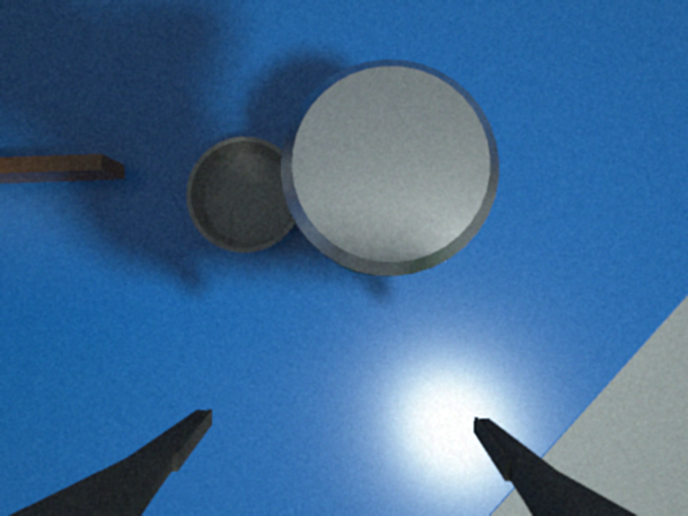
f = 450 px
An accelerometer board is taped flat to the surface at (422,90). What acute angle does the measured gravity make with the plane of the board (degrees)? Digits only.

90

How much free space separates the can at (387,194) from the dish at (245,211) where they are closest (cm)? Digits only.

0.5

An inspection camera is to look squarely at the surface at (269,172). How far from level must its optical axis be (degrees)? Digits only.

90

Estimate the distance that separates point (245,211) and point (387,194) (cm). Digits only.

13.7

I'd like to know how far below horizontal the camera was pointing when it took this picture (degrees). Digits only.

88

